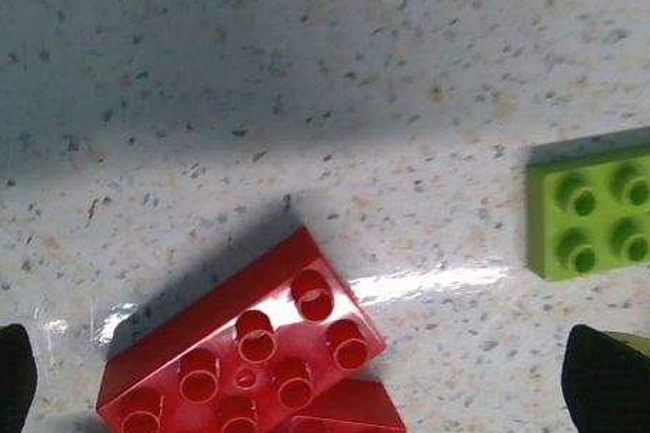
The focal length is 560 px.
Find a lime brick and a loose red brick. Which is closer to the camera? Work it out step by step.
Lime brick: at (642, 212), depth ~ 15.2 cm
Loose red brick: at (242, 376), depth ~ 13.1 cm
Comparison: 13.1 < 15.2
Closer to the camera: loose red brick
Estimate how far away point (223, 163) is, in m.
0.138
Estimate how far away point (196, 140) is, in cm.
13.6
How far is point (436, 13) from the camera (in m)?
0.139
